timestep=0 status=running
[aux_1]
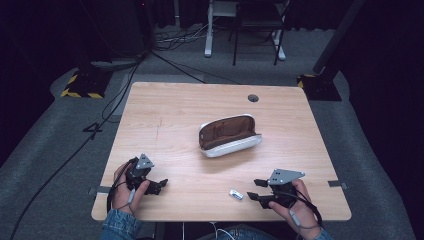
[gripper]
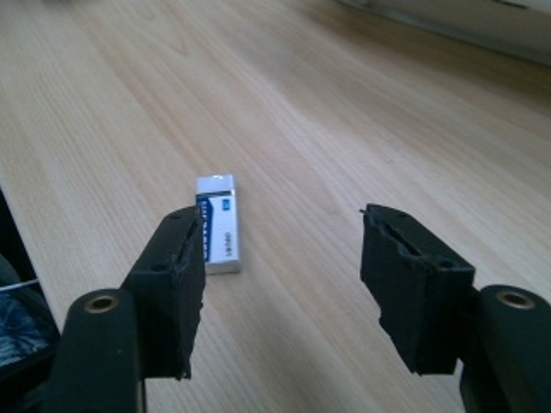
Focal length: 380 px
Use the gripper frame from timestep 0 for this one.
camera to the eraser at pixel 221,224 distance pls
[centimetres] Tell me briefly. 15.4 cm.
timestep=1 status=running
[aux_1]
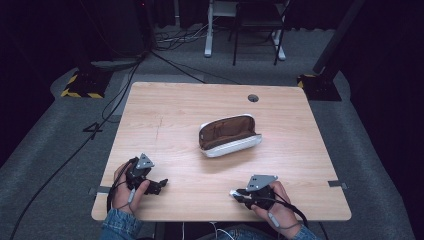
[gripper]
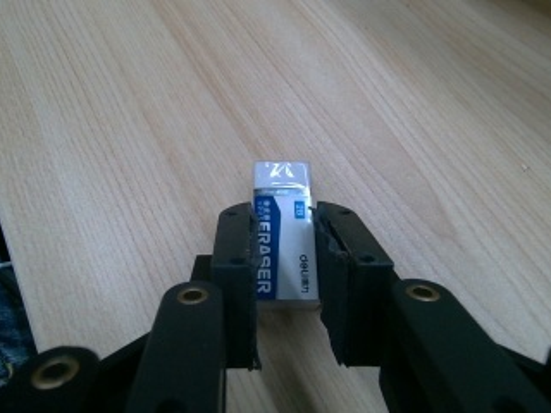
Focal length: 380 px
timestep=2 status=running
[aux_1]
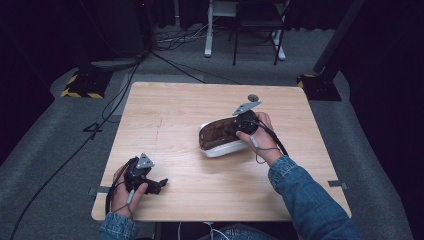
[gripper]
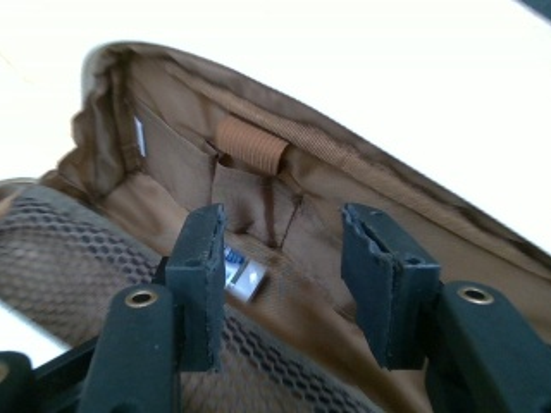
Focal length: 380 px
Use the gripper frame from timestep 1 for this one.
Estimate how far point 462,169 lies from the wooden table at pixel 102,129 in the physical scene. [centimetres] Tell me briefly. The distance is about 12.6 cm.
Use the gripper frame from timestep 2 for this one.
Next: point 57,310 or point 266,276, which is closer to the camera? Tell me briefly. That would be point 57,310.
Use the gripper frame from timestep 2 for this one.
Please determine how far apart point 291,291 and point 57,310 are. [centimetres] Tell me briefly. 10.2 cm or so.
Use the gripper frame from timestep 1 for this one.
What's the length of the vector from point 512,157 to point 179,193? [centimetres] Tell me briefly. I get 11.3 cm.
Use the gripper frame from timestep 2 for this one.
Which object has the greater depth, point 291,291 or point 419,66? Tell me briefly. I'd go with point 419,66.
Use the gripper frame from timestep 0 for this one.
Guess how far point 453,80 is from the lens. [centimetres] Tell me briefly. I'd say 20.8 cm.
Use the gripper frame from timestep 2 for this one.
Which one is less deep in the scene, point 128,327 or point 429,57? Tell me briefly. Going with point 128,327.
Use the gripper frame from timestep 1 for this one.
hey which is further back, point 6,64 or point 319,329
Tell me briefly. The farther one is point 6,64.
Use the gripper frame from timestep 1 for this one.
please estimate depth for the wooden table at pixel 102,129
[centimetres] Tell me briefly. It's about 13.1 cm away.
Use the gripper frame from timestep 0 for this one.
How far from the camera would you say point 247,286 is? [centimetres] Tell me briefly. Around 15.0 cm.
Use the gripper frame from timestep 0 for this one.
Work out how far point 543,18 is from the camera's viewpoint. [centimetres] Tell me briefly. Somewhere near 18.3 cm.
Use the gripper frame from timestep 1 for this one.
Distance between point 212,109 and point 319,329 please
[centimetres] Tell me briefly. ~8.4 cm
